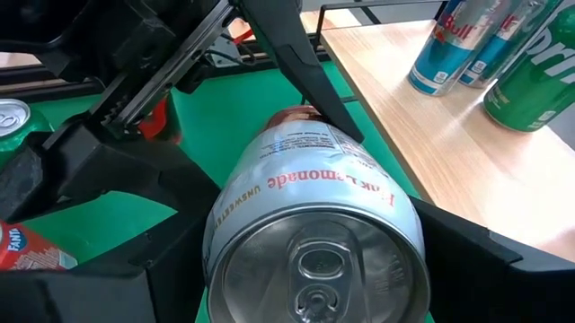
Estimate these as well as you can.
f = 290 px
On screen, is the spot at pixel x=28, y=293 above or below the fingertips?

below

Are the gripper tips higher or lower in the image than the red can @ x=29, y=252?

higher

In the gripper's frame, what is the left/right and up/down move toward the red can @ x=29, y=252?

left 229 millimetres, down 106 millimetres

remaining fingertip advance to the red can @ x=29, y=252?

roughly 105 millimetres

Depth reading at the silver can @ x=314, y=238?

roughly 68 millimetres

